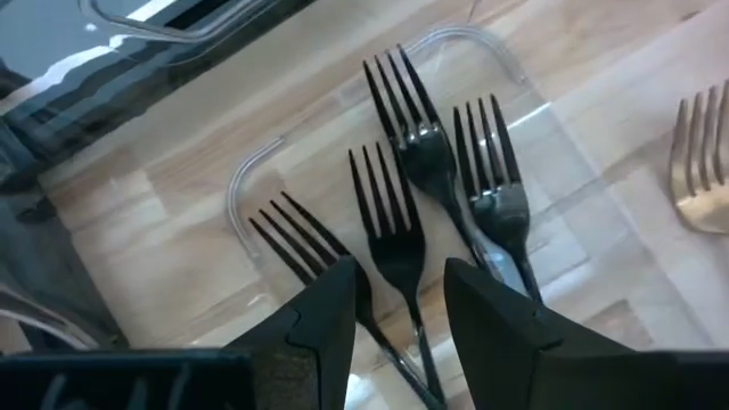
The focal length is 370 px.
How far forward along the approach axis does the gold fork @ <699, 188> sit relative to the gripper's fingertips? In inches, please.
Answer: Close to 1.9 in.
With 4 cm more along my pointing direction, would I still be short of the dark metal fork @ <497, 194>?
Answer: yes
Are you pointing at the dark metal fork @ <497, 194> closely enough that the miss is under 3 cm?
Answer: no
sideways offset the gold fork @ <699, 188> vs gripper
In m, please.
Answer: Approximately 0.128 m to the right.
